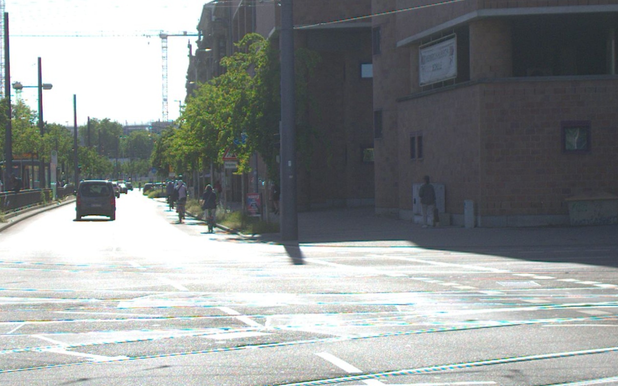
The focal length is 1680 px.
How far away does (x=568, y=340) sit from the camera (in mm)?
15732

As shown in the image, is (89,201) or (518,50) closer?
(518,50)

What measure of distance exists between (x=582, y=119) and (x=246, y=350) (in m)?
36.4

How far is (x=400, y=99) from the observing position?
66.5 m

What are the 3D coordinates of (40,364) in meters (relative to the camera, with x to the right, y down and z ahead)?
(-2.37, 1.51, 14.77)

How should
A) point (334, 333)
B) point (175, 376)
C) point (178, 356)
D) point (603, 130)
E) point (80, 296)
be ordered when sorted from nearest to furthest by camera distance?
point (175, 376), point (178, 356), point (334, 333), point (80, 296), point (603, 130)

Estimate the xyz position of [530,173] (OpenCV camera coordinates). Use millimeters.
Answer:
(6682, -587, 51027)

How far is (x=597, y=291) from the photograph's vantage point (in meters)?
21.9

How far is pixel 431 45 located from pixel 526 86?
10.8m

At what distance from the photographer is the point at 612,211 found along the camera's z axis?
49306 millimetres

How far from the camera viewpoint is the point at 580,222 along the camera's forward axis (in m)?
50.3

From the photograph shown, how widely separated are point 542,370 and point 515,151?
37895mm

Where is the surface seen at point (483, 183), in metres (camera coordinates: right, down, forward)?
(5.47, -0.28, 52.79)

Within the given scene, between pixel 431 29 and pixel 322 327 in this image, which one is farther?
pixel 431 29

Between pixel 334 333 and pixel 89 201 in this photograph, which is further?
pixel 89 201

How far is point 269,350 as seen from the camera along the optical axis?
15.4m

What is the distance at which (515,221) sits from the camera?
51126mm

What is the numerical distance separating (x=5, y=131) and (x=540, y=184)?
25497mm

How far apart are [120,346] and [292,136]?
3898 centimetres

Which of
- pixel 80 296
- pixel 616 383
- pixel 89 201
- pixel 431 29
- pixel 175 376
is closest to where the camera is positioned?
pixel 616 383

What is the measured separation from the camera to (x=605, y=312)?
18616 millimetres

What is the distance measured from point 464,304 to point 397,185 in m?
47.0

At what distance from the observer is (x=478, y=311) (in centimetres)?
1918
